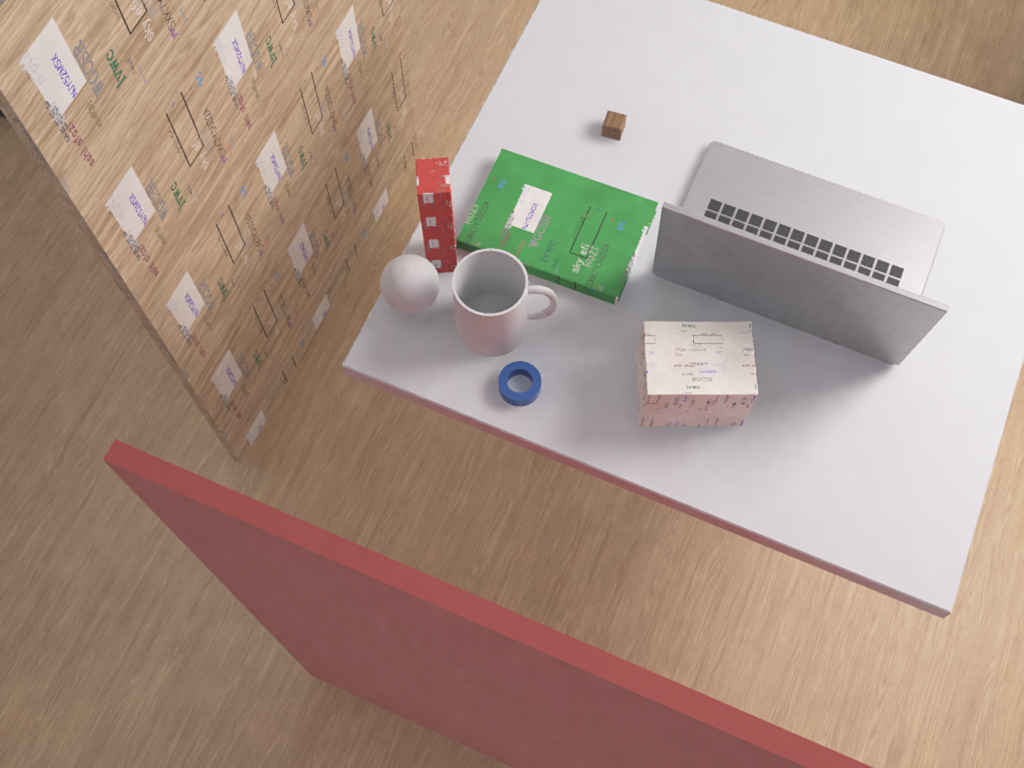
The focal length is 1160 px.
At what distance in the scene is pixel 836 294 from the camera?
4.323ft

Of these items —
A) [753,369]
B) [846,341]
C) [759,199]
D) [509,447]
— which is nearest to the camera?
[753,369]

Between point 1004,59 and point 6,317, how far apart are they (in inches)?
83.62

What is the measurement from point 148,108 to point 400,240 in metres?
0.948

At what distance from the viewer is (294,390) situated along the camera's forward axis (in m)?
2.175

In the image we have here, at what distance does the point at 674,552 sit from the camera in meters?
2.049

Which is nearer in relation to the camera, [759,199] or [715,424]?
[715,424]

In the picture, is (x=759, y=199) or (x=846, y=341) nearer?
(x=846, y=341)

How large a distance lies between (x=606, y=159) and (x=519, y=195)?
14.0 centimetres

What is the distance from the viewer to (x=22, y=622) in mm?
2002

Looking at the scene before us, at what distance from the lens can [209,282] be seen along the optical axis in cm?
171.2

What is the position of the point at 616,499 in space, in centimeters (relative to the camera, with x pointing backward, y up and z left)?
(-208.9, -20.9, -18.9)

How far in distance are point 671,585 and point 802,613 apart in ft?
0.754

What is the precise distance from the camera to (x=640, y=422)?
1.402 metres

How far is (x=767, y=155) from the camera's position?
5.151ft

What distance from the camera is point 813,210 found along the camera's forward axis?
1521 mm

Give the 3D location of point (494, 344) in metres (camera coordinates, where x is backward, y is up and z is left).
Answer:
(-1.418, 0.048, 0.021)
